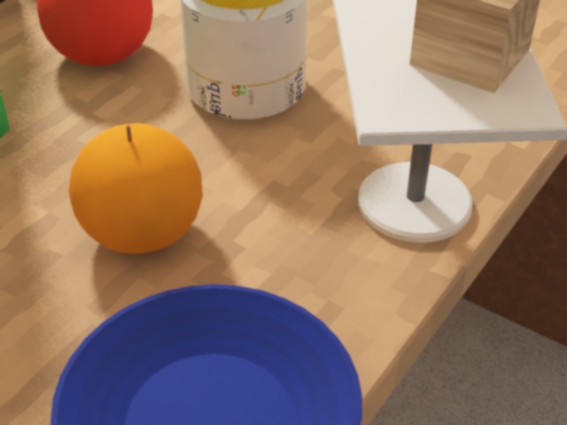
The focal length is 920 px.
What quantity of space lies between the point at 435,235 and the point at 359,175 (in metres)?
0.075

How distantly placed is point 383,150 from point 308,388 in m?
0.211

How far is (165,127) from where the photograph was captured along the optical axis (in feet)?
2.088

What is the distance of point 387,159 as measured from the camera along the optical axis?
61.1cm

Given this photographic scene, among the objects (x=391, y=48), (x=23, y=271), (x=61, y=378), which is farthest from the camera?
(x=23, y=271)

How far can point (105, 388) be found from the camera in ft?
1.507

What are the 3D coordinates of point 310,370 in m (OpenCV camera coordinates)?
(0.014, 0.080, 0.467)

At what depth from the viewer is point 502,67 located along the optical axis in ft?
1.505

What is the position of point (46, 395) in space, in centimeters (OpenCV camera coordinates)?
(-12.1, 9.3, 47.0)

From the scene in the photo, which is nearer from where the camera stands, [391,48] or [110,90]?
[391,48]

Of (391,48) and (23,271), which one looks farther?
(23,271)

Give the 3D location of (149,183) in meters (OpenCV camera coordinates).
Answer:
(-0.073, -0.016, 0.499)

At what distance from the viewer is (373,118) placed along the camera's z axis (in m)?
0.447

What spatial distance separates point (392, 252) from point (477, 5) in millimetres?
165

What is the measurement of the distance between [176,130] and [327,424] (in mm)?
266

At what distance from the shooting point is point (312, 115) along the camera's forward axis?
0.647 m

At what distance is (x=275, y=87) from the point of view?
0.623m

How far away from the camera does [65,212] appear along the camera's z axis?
0.571 meters

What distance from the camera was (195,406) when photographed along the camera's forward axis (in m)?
0.460

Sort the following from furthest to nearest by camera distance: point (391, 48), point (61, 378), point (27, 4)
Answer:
point (27, 4)
point (391, 48)
point (61, 378)

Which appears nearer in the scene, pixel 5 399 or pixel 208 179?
pixel 5 399

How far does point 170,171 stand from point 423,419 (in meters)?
1.087

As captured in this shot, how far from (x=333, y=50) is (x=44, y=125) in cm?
22.6
